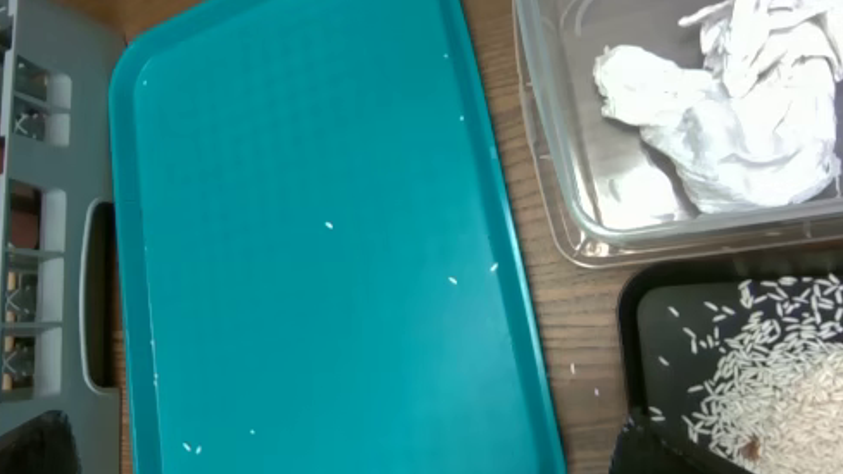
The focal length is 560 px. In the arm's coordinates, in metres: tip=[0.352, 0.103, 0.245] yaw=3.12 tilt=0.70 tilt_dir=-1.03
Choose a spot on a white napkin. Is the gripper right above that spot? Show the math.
White napkin: at (738, 119)
Where the gripper would land: (522, 360)
Gap right in the picture ≈ 0.107 m
Gap up in the picture ≈ 0.115 m
Picture right, in the arm's axes = (cos(yaw), sin(yaw)) = (cos(3.12), sin(3.12)) = (-1.000, 0.022)
Picture up, in the arm's axes = (-sin(yaw), cos(yaw)) = (-0.022, -1.000)
Move = gap right × picture right + gap up × picture up = 0.107 × (-1.000, 0.022) + 0.115 × (-0.022, -1.000) = (-0.110, -0.113) m
Goal = tip + move = (0.352, 0.103) + (-0.110, -0.113) = (0.242, -0.010) m
Distance to move = √((-0.110)² + (-0.113)²) = 0.158 m
Lined up (within 0.02 m)? 0.158 ≥ 0.02, so no
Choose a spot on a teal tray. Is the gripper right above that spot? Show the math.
Teal tray: at (343, 423)
Where the gripper would land: (522, 360)
Gap right in the picture ≈ -0.112 m
Gap up in the picture ≈ -0.044 m
Picture right, in the arm's axes = (cos(yaw), sin(yaw)) = (cos(3.12), sin(3.12)) = (-1.000, 0.022)
Picture up, in the arm's axes = (-sin(yaw), cos(yaw)) = (-0.022, -1.000)
Move = gap right × picture right + gap up × picture up = -0.112 × (-1.000, 0.022) + (-0.044) × (-0.022, -1.000) = (0.113, 0.042) m
Goal = tip + move = (0.352, 0.103) + (0.113, 0.042) = (0.465, 0.145) m
Distance to move = √(0.113² + 0.042²) = 0.121 m
Lined up (within 0.02 m)? 0.121 ≥ 0.02, so no
